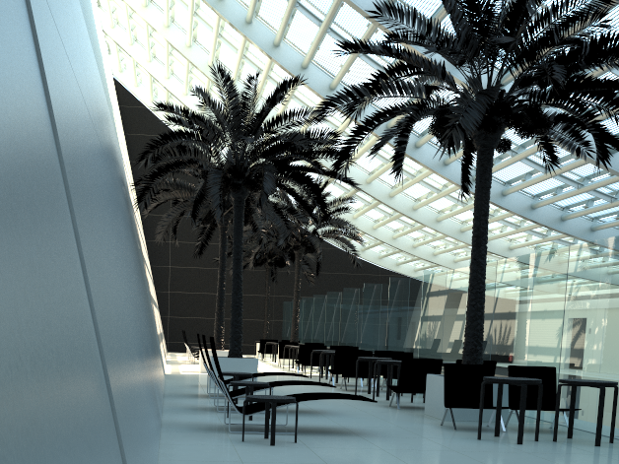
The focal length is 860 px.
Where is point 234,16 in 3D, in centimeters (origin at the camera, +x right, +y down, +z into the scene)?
(-211, -570, 2543)

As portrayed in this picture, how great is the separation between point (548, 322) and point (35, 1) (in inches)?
399

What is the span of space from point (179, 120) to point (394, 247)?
21.7m

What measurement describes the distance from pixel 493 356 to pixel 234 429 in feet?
22.2

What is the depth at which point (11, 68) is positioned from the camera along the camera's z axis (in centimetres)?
319

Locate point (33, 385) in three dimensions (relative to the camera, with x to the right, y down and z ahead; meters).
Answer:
(-0.70, 0.38, 2.12)

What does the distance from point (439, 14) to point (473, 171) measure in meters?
8.19

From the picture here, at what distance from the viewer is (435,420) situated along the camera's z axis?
506 inches

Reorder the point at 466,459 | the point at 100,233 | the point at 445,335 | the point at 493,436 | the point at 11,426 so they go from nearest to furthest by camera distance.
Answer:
the point at 11,426 < the point at 100,233 < the point at 466,459 < the point at 493,436 < the point at 445,335

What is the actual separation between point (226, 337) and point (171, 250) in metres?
5.02

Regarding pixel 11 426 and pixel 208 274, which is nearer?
pixel 11 426

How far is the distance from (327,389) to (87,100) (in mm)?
11597

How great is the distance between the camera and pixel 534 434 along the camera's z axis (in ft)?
37.4

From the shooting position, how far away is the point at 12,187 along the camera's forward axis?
2.56 meters

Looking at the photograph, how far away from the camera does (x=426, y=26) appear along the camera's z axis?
521 inches

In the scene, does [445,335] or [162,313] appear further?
[162,313]

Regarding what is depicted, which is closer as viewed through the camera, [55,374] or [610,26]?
[55,374]

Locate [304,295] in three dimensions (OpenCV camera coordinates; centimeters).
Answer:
(-25, 312, 4392)

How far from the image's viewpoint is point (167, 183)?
23.9m

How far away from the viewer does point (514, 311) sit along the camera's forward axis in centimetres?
1513

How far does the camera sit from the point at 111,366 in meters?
4.60

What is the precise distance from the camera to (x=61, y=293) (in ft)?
10.5

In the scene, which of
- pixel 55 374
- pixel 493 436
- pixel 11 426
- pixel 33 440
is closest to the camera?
pixel 11 426
